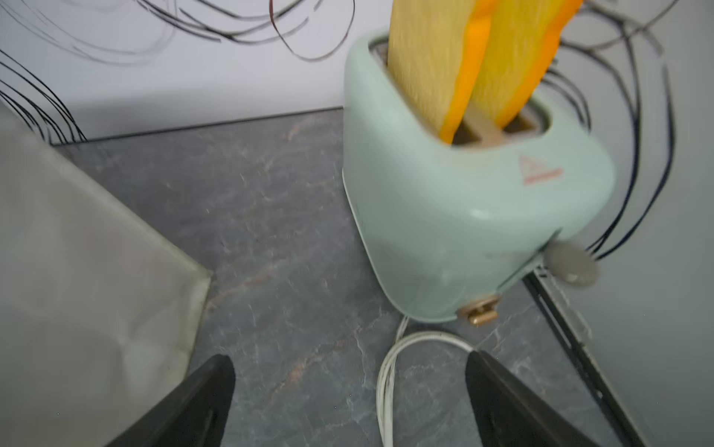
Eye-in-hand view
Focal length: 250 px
For the log: distance between the point at (x=334, y=78) and the point at (x=414, y=295), in millimetres?
Answer:
380mm.
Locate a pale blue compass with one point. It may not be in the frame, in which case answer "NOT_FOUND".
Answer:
NOT_FOUND
Of the mint-green toaster at (x=463, y=213) and the point at (x=402, y=377), which has the smaller depth? It may not be in the frame, in which case answer "NOT_FOUND".
Answer:
The mint-green toaster at (x=463, y=213).
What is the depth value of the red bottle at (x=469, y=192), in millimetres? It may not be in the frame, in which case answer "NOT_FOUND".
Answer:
NOT_FOUND
distance camera the point at (x=235, y=75)
Give it in millimetres.
Answer:
405mm.
